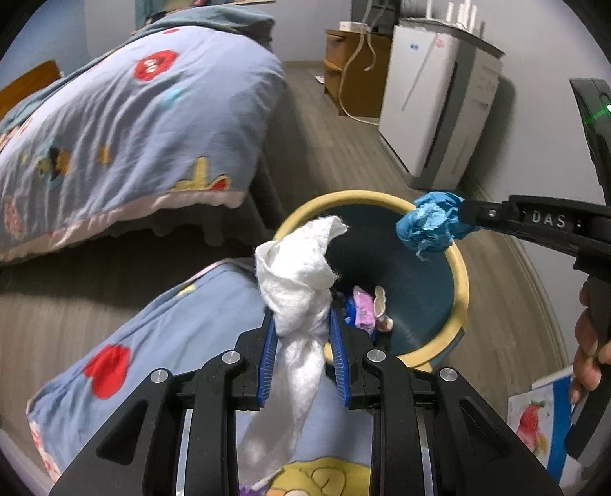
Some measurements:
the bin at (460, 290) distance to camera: 0.258 m.
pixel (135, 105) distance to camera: 0.240 m.
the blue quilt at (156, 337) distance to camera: 0.239 m.
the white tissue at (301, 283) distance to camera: 0.104 m.
